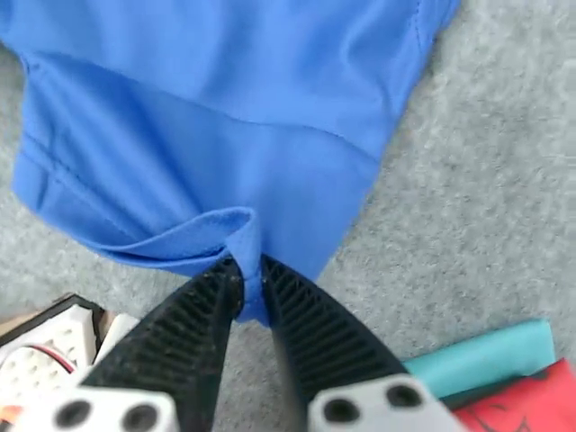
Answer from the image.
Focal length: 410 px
From where the picture was taken, the teal cloth at x=477, y=361 is about 23.7 centimetres away.
From where the picture was taken, point x=250, y=125 is about 19.4 centimetres away.
From where the picture was taken, point x=112, y=94 is about 18.1 centimetres away.
From where the picture was taken, point x=327, y=396 is about 7.7 centimetres away.
From where the picture was taken, point x=424, y=407 is about 7.5 centimetres away.
